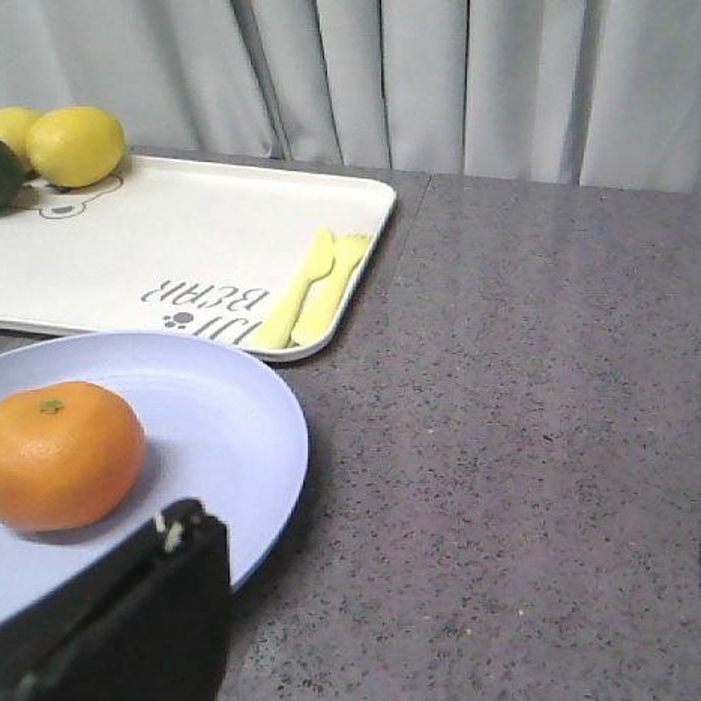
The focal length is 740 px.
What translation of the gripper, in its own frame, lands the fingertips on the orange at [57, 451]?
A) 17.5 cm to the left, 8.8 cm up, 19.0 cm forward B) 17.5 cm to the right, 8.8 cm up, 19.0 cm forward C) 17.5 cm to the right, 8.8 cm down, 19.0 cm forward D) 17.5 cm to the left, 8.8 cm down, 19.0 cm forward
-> D
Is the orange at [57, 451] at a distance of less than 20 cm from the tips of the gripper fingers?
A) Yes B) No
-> B
